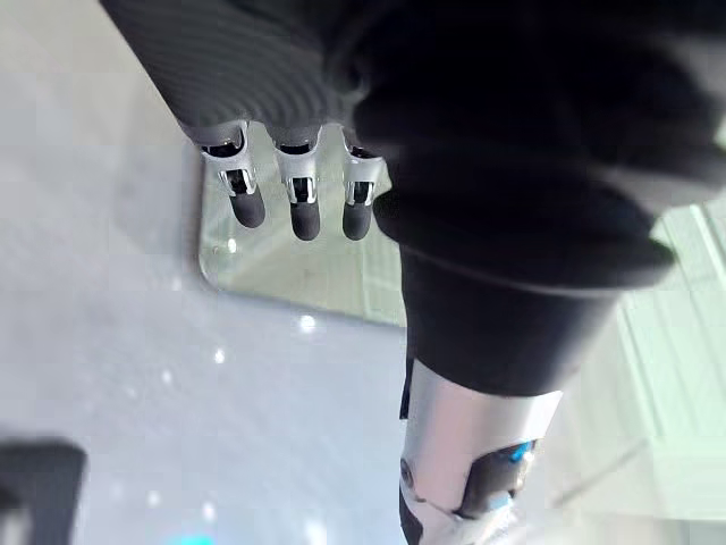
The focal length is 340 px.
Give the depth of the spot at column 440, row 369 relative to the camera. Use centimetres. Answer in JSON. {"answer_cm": 6.7}
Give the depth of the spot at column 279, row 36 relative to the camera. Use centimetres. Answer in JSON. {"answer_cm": 6.1}
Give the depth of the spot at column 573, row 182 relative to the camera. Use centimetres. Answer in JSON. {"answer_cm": 4.9}
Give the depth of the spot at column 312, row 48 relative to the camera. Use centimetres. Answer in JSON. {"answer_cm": 6.1}
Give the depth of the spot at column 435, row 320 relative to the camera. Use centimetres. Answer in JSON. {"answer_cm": 6.5}
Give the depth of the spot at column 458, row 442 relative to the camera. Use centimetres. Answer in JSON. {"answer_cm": 7.1}
